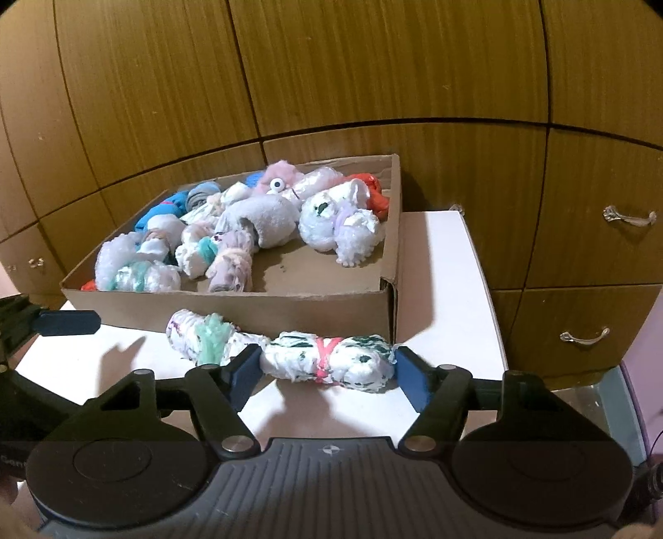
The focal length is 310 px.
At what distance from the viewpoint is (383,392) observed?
0.477ft

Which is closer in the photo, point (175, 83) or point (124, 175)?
point (175, 83)

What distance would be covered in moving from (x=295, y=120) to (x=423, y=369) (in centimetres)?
28.9

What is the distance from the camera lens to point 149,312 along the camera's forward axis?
187 millimetres

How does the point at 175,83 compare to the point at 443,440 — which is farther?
the point at 175,83

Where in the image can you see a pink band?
(321,351)

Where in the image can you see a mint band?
(203, 338)

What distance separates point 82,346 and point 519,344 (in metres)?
0.565

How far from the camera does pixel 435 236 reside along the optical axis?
0.247 metres

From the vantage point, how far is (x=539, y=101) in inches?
8.58

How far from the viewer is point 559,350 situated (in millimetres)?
408

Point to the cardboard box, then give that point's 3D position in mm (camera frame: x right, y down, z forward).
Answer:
(290, 304), at (-21, 13, 148)

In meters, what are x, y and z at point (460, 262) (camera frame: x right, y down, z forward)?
(0.094, -0.012, 0.214)

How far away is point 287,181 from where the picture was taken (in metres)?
0.304

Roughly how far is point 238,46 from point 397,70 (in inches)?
6.80

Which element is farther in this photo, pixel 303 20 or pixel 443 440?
pixel 303 20

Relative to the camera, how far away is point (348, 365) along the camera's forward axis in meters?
0.119

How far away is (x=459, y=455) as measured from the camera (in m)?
0.050

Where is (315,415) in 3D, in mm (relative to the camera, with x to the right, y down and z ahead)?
(-9, 66, 139)

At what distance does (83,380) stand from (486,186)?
0.422 metres
